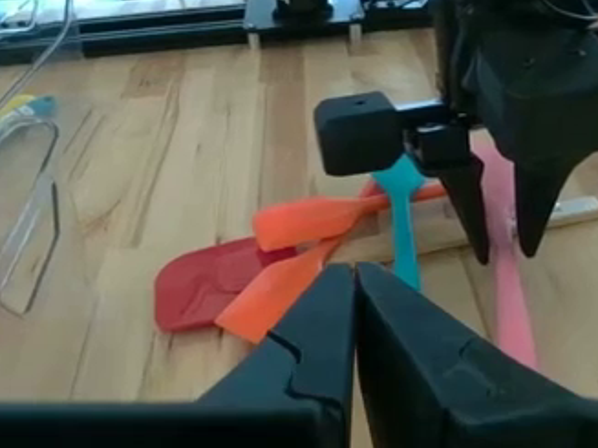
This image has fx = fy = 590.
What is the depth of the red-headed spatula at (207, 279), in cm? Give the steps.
Physical span: about 7.6 cm
Opposite edges: (156, 324), (253, 240)
Span in pixels = sqrt((253 - 156)^2 + (324 - 240)^2) = 128 px
Distance = focal length * physical span / span in pixels = 590 * 7.6 / 128 = 35.0 cm
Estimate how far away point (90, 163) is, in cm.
46.8
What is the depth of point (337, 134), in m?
0.280
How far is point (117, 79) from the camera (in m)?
0.595
